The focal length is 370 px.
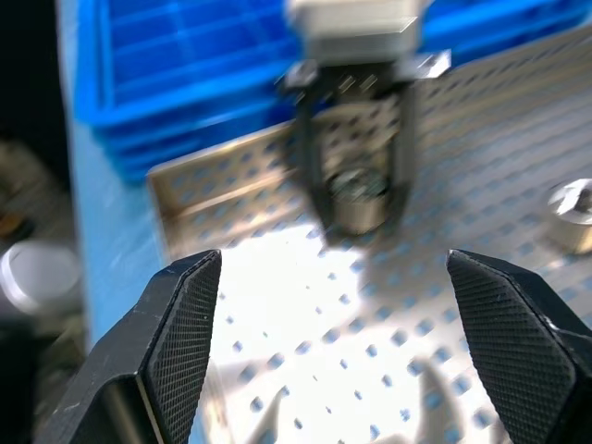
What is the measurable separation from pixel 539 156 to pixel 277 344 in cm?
20.6

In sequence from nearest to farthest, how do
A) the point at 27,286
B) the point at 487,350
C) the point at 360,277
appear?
1. the point at 487,350
2. the point at 360,277
3. the point at 27,286

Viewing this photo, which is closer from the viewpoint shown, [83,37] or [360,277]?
[360,277]

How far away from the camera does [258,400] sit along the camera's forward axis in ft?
0.535

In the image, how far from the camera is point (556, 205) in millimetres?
192

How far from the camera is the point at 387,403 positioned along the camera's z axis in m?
0.161

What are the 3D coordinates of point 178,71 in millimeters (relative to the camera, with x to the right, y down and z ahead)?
(-91, -122, 290)

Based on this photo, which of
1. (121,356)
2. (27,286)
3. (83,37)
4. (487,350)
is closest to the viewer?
(121,356)

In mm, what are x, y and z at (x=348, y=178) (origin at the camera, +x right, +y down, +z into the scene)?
(31, -25, 203)

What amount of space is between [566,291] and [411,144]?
0.108 meters

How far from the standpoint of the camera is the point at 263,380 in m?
0.168

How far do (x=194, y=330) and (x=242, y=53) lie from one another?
10.71 inches

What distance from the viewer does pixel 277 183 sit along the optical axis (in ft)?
0.766

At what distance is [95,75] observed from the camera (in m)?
0.234

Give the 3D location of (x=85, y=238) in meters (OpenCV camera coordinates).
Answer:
(-0.128, 0.009, 0.224)

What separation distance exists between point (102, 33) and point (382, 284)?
0.927 ft

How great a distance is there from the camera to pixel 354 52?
6.27 inches

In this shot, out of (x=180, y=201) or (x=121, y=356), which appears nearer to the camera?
(x=121, y=356)

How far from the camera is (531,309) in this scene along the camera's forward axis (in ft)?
0.222

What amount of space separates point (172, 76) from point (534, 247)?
27.8 cm

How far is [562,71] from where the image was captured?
279 millimetres

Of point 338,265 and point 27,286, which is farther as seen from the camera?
point 27,286

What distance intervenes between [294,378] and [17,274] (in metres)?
0.299
